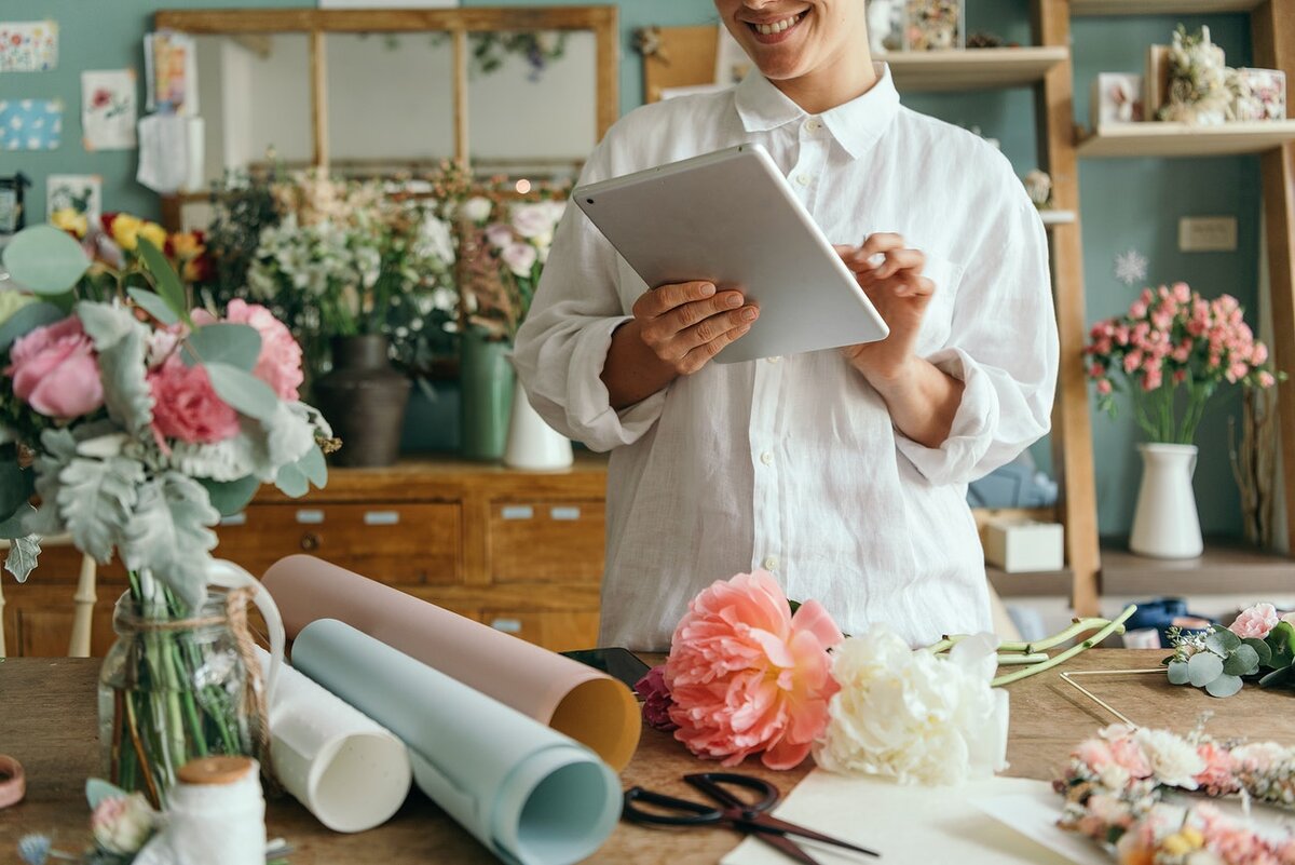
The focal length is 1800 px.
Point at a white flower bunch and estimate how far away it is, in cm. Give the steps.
Position in the image: (914, 710)
Opposite edges: (829, 704), (1005, 717)
Span in pixels = √((1005 − 829)² + (717 − 704)²) = 176 px
Real span ≈ 12.2 cm
Distance = focal length × real span ÷ span in pixels = 1800 × 12.2 ÷ 176 = 124.8 cm
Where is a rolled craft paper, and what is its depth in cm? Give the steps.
Position in the image: (464, 654)
Opposite edges: (270, 569), (640, 729)
Span in pixels = √((640 − 270)² + (729 − 569)²) = 403 px
Real span ≈ 29.4 cm
Distance = focal length × real span ÷ span in pixels = 1800 × 29.4 ÷ 403 = 131.3 cm
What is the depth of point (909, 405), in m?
1.725
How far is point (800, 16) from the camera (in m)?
1.737
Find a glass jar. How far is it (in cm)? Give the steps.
Position in the image: (171, 695)
Opposite edges: (140, 792), (213, 590)
Span in pixels = √((213 − 140)² + (792 − 590)²) = 215 px
Real span ≈ 13.9 cm
Distance = focal length × real span ÷ span in pixels = 1800 × 13.9 ÷ 215 = 116.4 cm
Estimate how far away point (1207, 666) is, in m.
1.483
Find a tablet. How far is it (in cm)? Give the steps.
Position in the image: (737, 247)
Opposite edges: (613, 177), (885, 336)
Span in pixels = √((885 − 613)² + (336 − 177)²) = 315 px
Real span ≈ 26.4 cm
Distance = focal length × real span ÷ span in pixels = 1800 × 26.4 ÷ 315 = 150.9 cm
